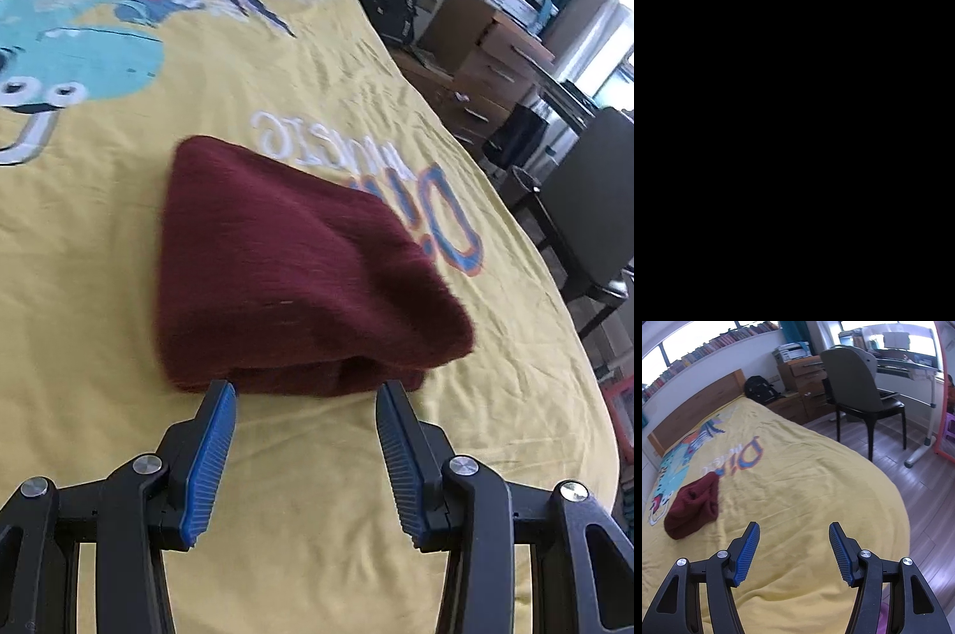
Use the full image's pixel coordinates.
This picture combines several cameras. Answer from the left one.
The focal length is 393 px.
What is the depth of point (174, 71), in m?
0.53
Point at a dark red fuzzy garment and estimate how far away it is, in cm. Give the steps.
Location: (294, 266)
Endpoints: (157, 262), (438, 273)
Apparent size = √((438 - 157)² + (273 - 262)²) = 281 px
Actual size ≈ 22.5 cm
Distance = focal length · actual size / apparent size = 393 · 22.5 / 281 = 31.5 cm
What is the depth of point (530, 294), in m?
0.56
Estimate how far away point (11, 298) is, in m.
0.26
